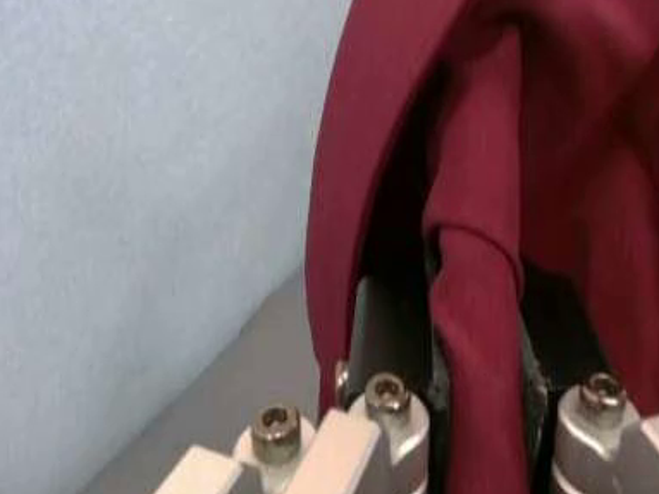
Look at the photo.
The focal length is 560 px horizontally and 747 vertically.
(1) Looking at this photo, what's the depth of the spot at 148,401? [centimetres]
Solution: 56.1 centimetres
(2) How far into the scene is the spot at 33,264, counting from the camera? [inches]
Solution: 17.6 inches
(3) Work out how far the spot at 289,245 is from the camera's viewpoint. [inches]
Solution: 25.3 inches
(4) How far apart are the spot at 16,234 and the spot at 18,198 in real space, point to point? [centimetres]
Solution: 2.0 centimetres
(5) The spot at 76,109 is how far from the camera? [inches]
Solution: 17.4 inches
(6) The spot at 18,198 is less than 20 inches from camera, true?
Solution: yes
